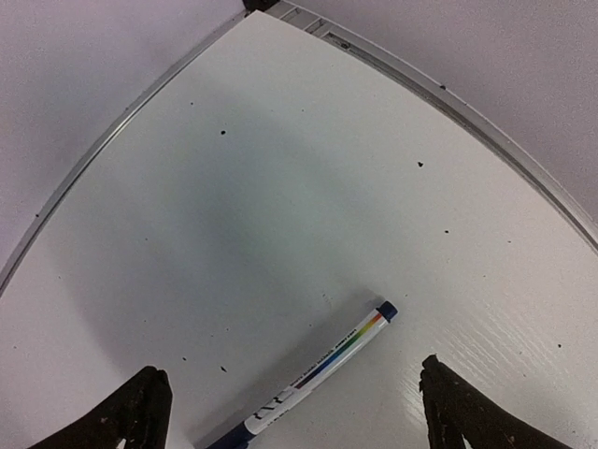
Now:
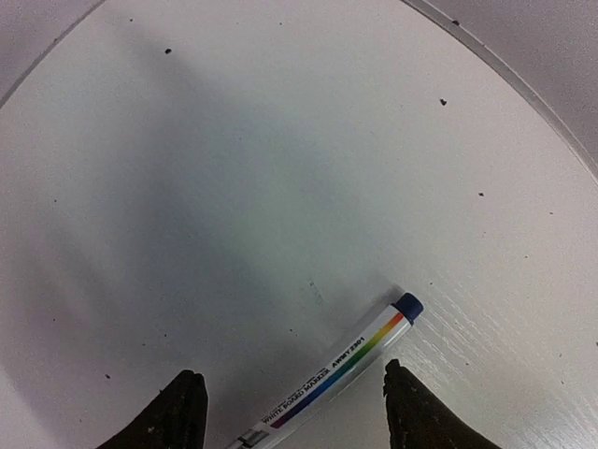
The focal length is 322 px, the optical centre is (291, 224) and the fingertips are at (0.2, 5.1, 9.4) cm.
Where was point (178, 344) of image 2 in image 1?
[237, 335]
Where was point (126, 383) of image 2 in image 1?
[199, 363]
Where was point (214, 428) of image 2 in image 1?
[257, 391]
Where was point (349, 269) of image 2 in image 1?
[348, 285]
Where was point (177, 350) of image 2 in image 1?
[235, 339]
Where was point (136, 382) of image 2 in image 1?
[206, 362]
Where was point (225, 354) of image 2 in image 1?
[267, 341]
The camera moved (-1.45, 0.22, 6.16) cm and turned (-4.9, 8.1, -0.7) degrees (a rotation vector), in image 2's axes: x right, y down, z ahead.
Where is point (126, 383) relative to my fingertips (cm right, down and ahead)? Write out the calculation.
Same point in image 1: (199, 363)
Lens distortion: too large to triangulate
Estimated depth ≈ 10.3 cm
Right of the camera ≈ -6.4 cm
Down from the camera ≈ 6.1 cm
From the fingertips = (right, down, depth) − fingertips = (-6.4, 6.1, 10.3) − (0.2, 5.1, 9.4) = (-6.6, 1.0, 0.9) cm
Between the fingers? no
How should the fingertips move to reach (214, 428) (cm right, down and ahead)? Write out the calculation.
Same point in image 1: (257, 391)
Lens distortion: too large to triangulate
Estimated depth ≈ 10.0 cm
Right of the camera ≈ -2.8 cm
Down from the camera ≈ 7.5 cm
From the fingertips = (right, down, depth) − fingertips = (-2.8, 7.5, 10.0) − (0.2, 5.1, 9.4) = (-3.0, 2.4, 0.6) cm
Between the fingers? no
